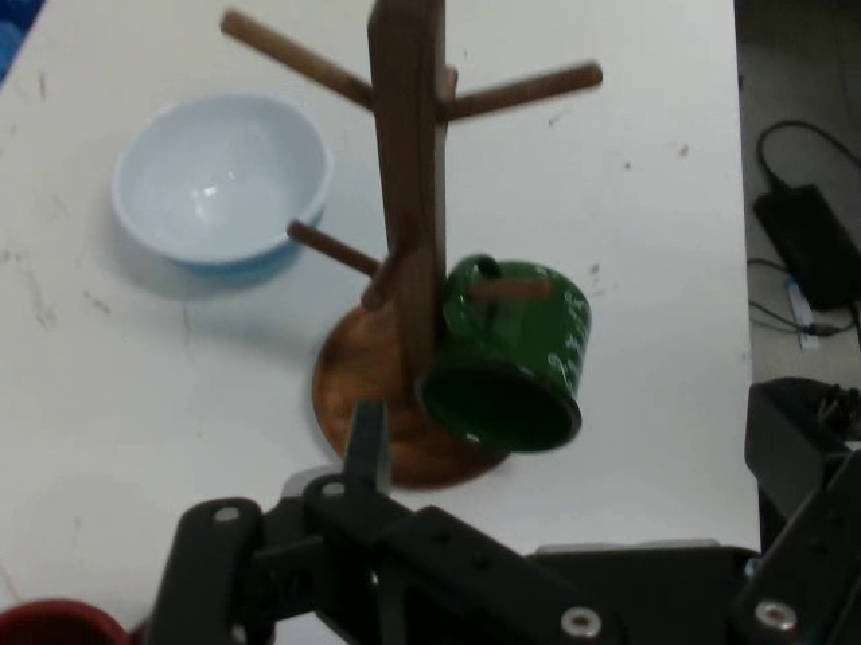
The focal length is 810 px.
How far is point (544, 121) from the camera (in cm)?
67.5
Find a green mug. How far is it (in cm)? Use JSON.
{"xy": [479, 395], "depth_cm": 50.0}
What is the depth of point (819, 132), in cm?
141.1
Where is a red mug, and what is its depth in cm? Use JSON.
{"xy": [41, 621], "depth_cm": 39.1}
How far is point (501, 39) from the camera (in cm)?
72.0
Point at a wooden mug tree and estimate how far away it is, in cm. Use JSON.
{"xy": [381, 348], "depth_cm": 56.0}
